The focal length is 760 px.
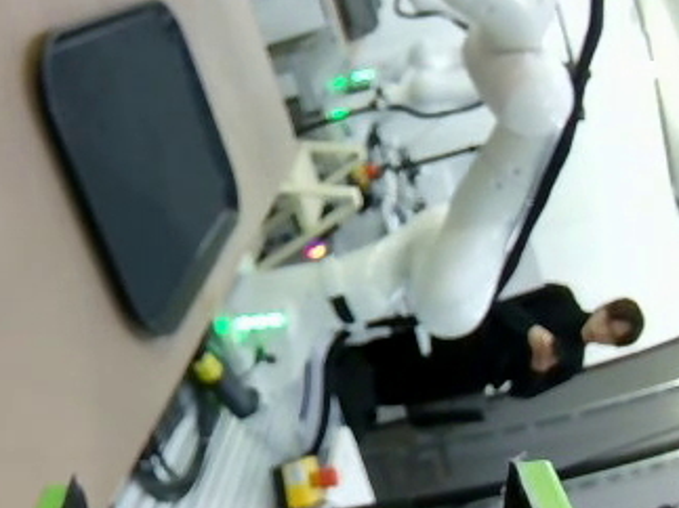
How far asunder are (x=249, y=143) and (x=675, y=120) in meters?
3.642

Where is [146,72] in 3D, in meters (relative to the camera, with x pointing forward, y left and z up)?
(0.714, 0.186, 0.177)

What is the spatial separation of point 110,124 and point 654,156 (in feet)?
13.358

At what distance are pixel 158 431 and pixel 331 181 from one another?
1573 millimetres

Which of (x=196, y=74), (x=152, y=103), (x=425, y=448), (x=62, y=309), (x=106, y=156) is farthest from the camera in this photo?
(x=425, y=448)

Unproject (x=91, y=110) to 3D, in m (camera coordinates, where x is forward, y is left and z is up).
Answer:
(0.590, 0.200, 0.117)

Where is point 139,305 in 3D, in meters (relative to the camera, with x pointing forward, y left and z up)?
(0.575, 0.153, -0.040)

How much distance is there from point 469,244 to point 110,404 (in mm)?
628

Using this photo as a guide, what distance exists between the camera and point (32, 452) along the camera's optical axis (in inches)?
16.78

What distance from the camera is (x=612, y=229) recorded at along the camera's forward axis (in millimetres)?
4147

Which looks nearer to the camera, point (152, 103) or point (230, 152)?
point (152, 103)

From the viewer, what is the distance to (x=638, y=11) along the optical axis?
401.3 cm

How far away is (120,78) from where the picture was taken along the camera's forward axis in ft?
2.149

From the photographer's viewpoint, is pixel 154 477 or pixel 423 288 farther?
pixel 423 288

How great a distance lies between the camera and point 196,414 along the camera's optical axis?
0.995 m

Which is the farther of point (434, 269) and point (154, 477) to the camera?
point (434, 269)

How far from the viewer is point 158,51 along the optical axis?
75.7 centimetres

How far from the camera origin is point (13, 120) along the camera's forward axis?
1.570 ft

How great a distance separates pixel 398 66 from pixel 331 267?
6.117 feet

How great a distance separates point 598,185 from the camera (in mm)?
4175

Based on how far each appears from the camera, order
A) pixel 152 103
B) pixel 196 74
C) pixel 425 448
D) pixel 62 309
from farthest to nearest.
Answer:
pixel 425 448
pixel 196 74
pixel 152 103
pixel 62 309

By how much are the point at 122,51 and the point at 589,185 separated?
12.702 ft

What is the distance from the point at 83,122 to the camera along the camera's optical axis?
1.870 ft
